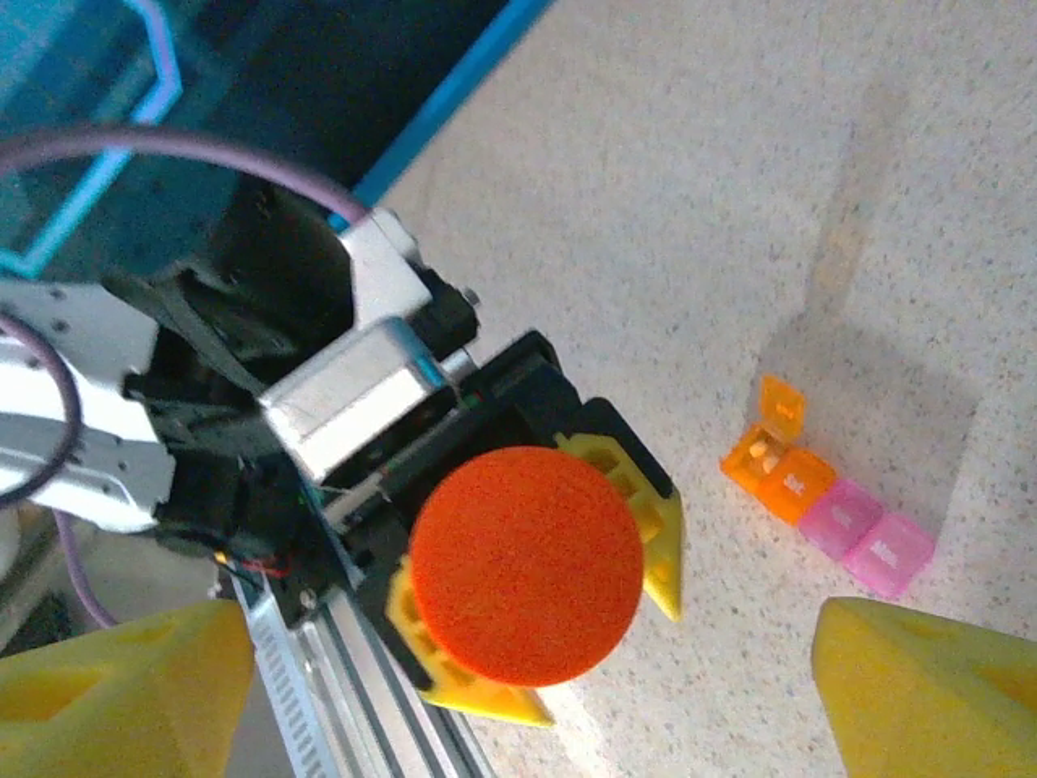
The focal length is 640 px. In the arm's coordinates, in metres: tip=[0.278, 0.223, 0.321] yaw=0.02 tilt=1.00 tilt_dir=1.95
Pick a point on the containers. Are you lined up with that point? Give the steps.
Containers: pixel (827, 495)
Spot straight below the gripper: (629, 647)
Gap right in the image: about 0.027 m
Gap up in the image: about 0.089 m
Image right, in the arm's axes = (cos(yaw), sin(yaw)) = (cos(0.02), sin(0.02)) = (1.000, 0.020)
Image up, in the arm's axes = (-sin(yaw), cos(yaw)) = (-0.020, 1.000)
Move = gap right * image right + gap up * image up = 0.027 * (1.000, 0.020) + 0.089 * (-0.020, 1.000) = (0.025, 0.090) m
Goal = tip + move = (0.278, 0.223) + (0.025, 0.090) = (0.303, 0.313) m
Distance to move = sqrt(0.025^2 + 0.090^2) = 0.093 m
Lined up (within 0.02 m)? 0.093 >= 0.02, so no
